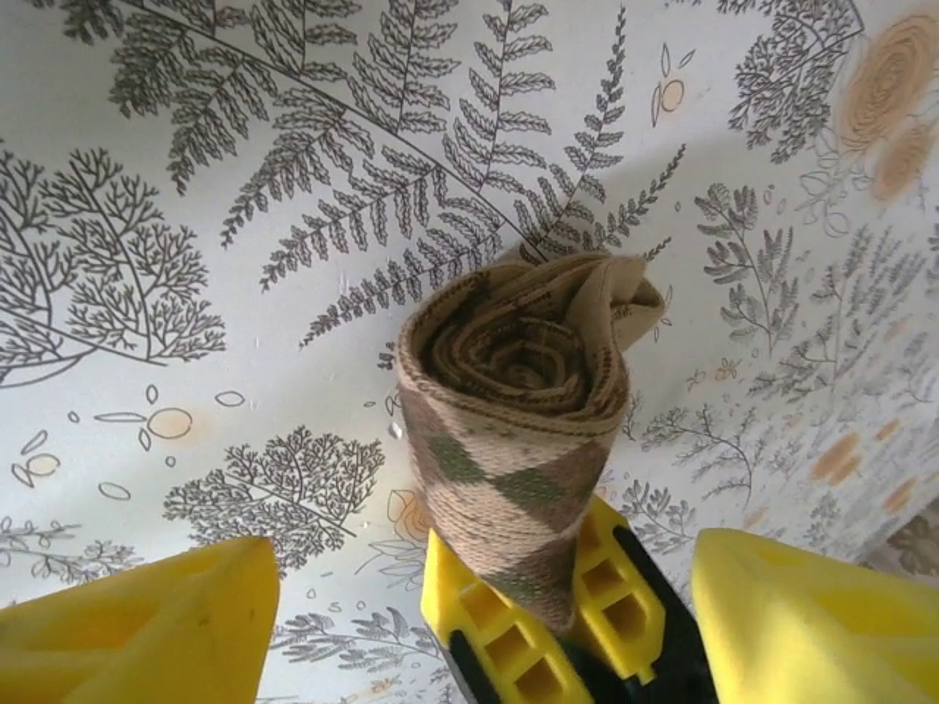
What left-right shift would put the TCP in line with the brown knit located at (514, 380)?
Right 0.007m
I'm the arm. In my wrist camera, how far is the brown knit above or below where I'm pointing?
Up 0.011m
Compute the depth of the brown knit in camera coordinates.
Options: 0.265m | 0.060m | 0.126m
0.126m
